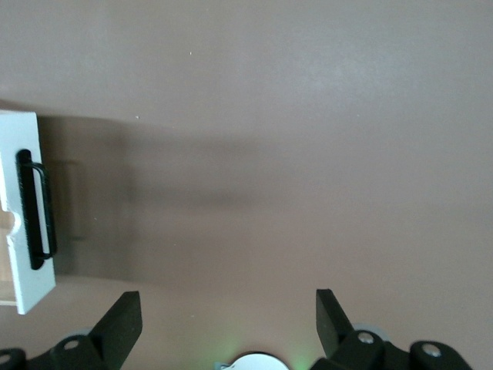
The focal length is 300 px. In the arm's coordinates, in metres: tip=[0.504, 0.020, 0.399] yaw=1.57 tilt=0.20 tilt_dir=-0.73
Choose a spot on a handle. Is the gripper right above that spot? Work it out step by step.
Handle: pixel (26, 165)
Going straight down, the gripper lands at: (269, 161)
Gap right in the image ~ -0.364 m
Gap up in the image ~ 0.016 m
Image right, in the arm's axes = (cos(yaw), sin(yaw)) = (cos(1.57), sin(1.57)) = (0.001, 1.000)
Image up, in the arm's axes = (-sin(yaw), cos(yaw)) = (-1.000, 0.001)
Move = gap right * image right + gap up * image up = -0.364 * (0.001, 1.000) + 0.016 * (-1.000, 0.001) = (-0.016, -0.364) m
Goal = tip + move = (0.504, 0.020) + (-0.016, -0.364) = (0.488, -0.344) m
Length of the move = sqrt((-0.016)**2 + (-0.364)**2) = 0.364 m
Lined up (within 0.02 m)? 0.364 >= 0.02, so no
